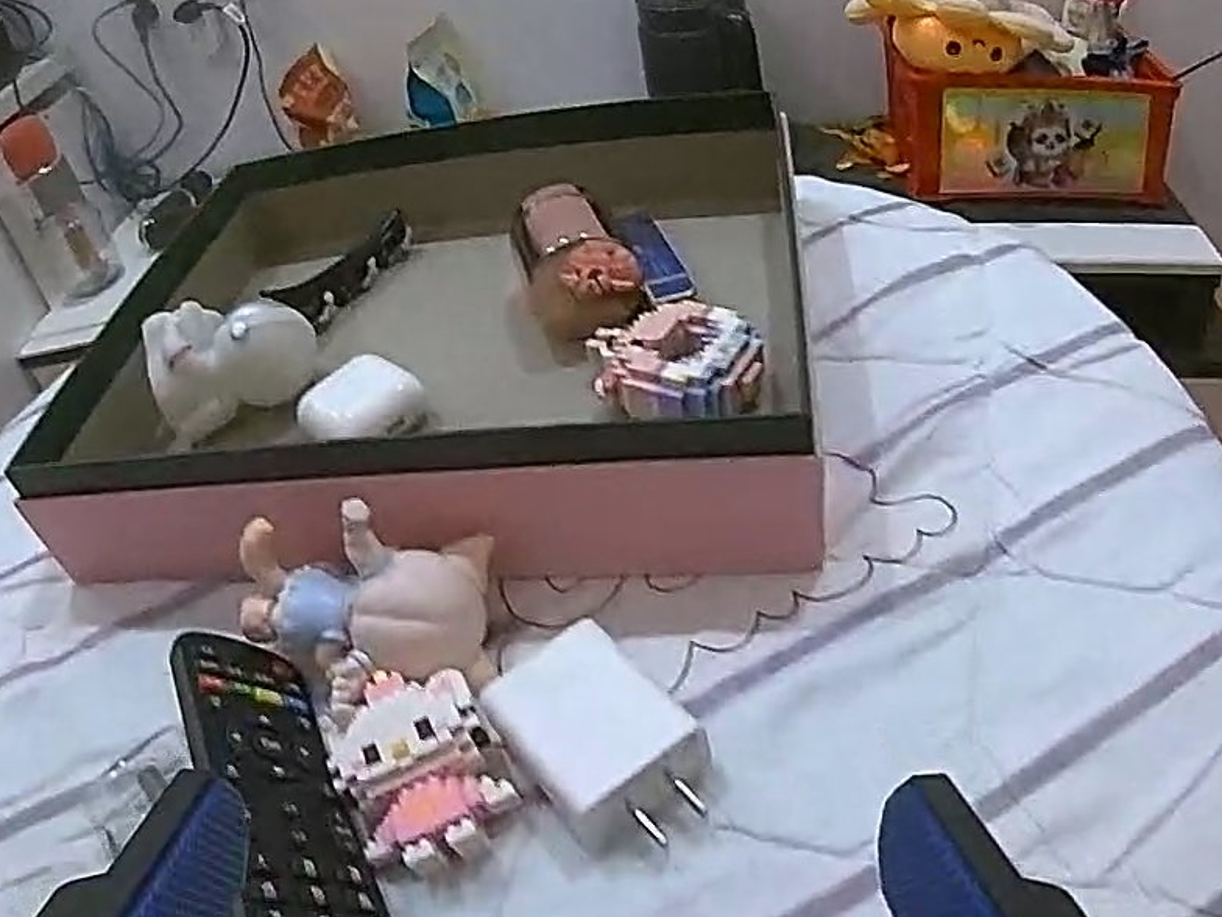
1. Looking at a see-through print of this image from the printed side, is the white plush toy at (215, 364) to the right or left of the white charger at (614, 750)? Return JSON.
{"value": "left"}
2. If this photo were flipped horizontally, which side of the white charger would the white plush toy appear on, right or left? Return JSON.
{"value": "right"}
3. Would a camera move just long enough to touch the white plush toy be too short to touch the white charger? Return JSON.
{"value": "no"}
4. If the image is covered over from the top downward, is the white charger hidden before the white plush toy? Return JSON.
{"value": "no"}
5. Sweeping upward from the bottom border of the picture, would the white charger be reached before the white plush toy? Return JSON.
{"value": "yes"}
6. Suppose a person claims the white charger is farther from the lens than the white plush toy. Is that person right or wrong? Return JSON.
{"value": "wrong"}
